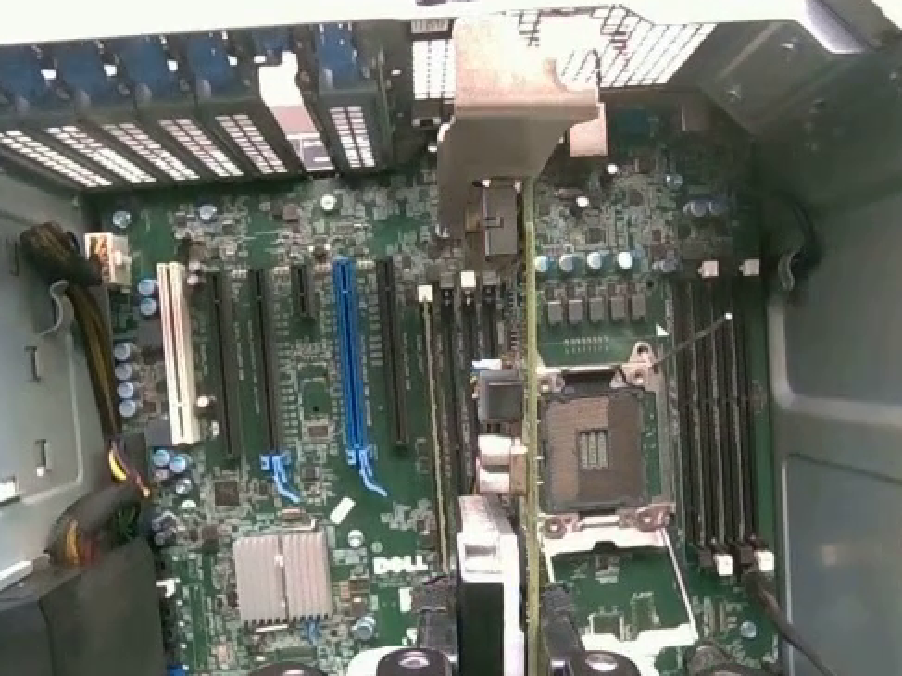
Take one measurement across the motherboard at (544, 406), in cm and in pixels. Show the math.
Actual size ≈ 30.7 cm
Edges: (148, 448), (765, 384)
Size in the image = √((765 − 148)² + (448 − 384)²) = 620 px
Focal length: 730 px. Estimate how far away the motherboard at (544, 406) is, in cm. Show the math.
Distance from the camera = focal length × actual size ÷ size in the image = 730 × 30.7 ÷ 620 = 36.1 cm
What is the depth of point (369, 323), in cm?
35.6
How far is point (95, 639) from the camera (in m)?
0.275
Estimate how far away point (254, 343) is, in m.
0.356
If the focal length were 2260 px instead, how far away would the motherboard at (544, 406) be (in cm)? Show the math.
Distance from the camera = focal length × actual size ÷ size in the image = 2260 × 30.7 ÷ 620 = 111.9 cm
